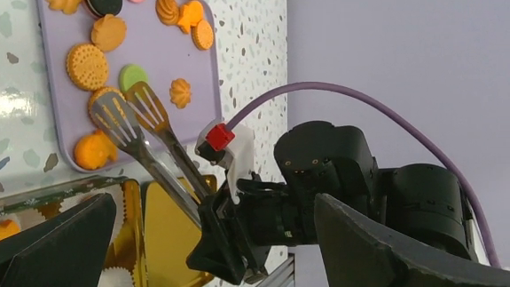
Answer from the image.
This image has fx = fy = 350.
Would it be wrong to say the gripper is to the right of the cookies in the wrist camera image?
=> no
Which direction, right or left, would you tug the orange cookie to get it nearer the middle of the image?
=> right
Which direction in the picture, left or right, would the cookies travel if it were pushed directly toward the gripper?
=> right
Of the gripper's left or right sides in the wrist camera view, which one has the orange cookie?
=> left
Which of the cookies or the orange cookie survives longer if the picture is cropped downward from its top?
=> the orange cookie
